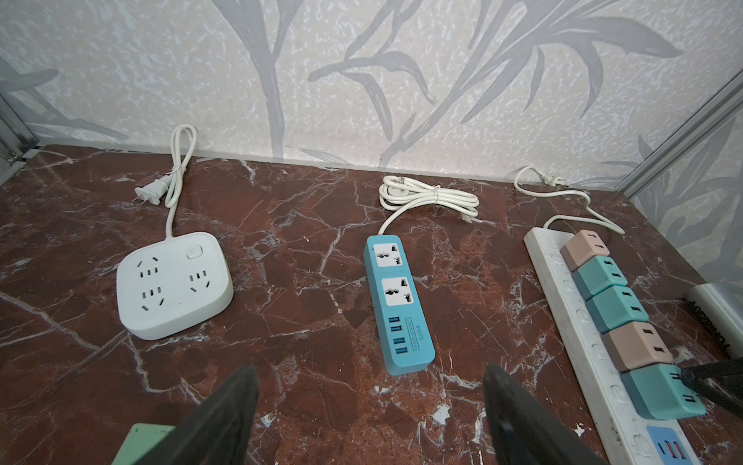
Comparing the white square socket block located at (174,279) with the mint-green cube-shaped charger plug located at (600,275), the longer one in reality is the white square socket block.
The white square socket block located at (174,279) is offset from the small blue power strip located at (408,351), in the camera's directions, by 25 centimeters to the left, 7 centimeters up and 0 centimeters forward.
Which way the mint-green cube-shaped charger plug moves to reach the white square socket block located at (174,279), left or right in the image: left.
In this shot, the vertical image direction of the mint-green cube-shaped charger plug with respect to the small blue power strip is up.
